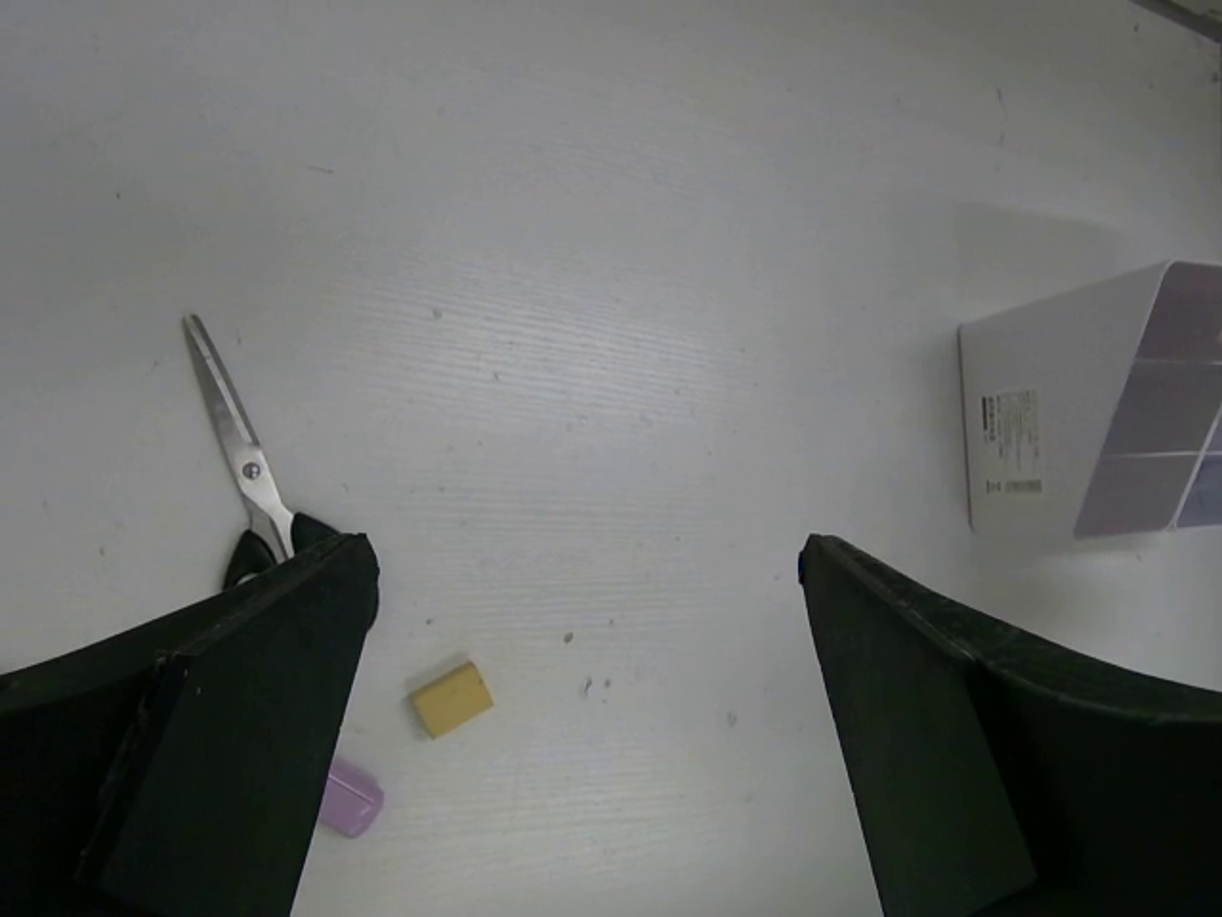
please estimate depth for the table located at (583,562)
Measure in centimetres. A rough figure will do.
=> About 38 centimetres.
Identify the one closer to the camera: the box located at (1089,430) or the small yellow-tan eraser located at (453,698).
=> The small yellow-tan eraser.
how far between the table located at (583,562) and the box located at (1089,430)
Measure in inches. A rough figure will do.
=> About 11 inches.
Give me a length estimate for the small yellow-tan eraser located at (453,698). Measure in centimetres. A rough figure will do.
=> About 3 centimetres.
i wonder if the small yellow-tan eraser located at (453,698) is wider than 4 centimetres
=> No.
